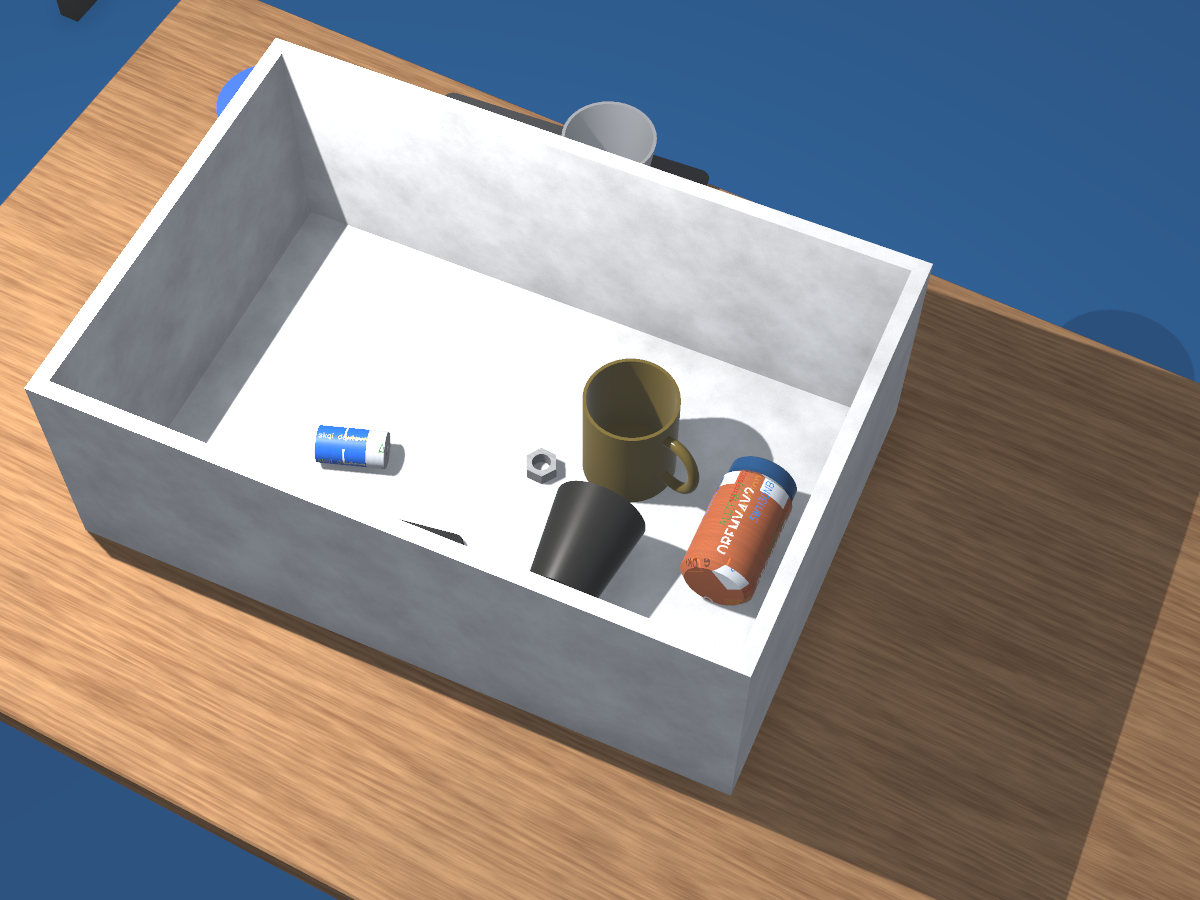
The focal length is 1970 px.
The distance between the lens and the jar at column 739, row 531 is 1.6 m.
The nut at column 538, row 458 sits 1.7 m from the camera.
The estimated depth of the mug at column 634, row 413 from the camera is 1.7 m.
